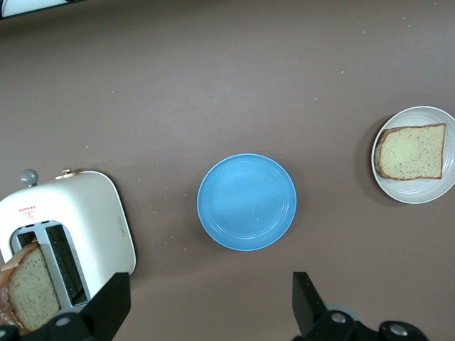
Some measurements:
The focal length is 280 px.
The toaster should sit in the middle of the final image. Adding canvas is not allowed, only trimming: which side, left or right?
right
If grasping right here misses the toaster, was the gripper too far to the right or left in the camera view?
right
